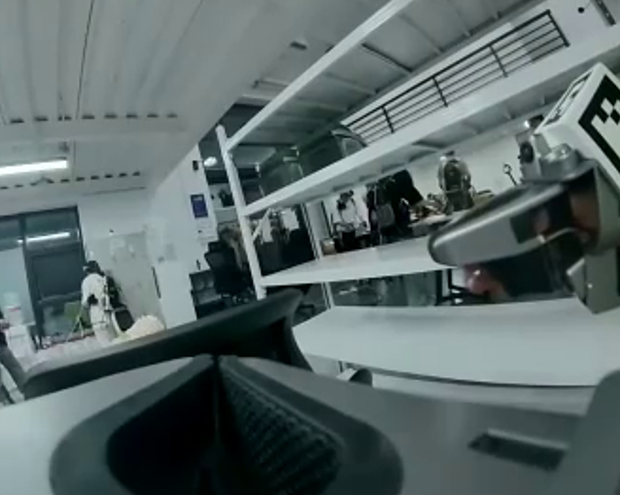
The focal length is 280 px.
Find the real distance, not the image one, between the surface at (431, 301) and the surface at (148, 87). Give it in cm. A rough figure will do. 332
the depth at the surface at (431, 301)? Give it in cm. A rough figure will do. 277
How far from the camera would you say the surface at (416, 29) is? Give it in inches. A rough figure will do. 41
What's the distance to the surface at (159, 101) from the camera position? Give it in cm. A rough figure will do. 237
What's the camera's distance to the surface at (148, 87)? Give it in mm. 2088
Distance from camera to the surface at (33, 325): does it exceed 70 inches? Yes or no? yes
